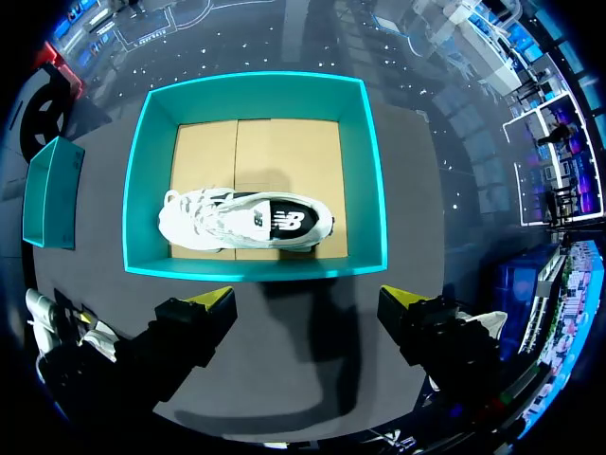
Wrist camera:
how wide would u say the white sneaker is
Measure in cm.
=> 7.6 centimetres.
